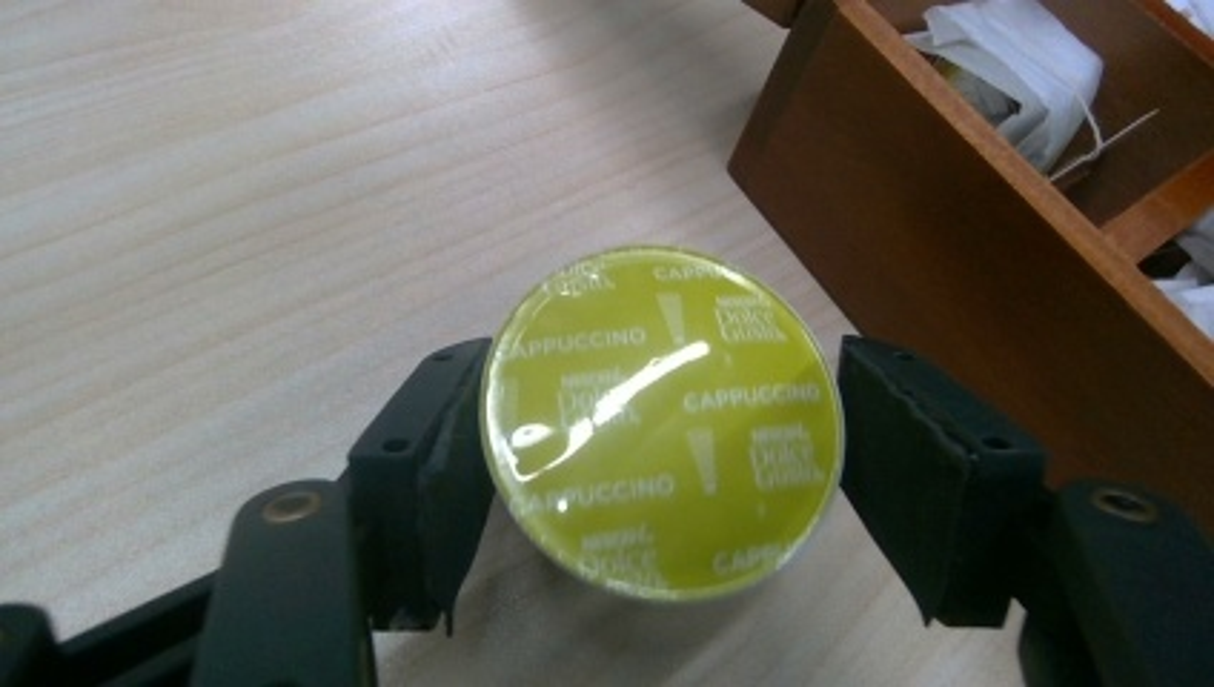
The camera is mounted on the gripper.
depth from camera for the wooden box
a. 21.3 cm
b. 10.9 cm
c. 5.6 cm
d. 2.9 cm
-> b
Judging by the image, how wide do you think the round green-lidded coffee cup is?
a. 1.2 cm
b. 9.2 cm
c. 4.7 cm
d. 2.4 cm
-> c
